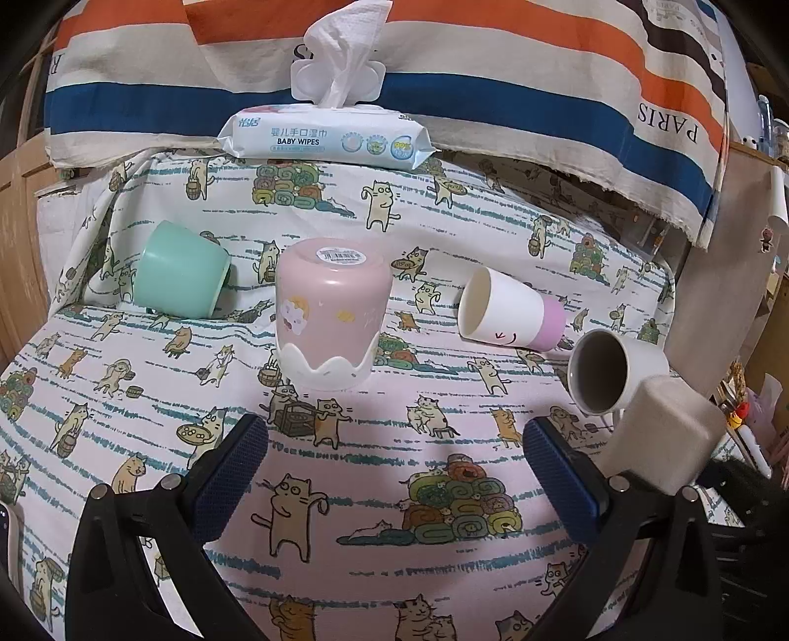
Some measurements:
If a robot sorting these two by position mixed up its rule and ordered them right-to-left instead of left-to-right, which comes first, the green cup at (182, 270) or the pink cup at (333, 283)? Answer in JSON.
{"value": "the pink cup"}
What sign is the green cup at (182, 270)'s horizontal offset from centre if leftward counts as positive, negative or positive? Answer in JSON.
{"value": "positive"}
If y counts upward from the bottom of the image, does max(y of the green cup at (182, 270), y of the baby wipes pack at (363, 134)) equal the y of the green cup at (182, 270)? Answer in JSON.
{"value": "no"}
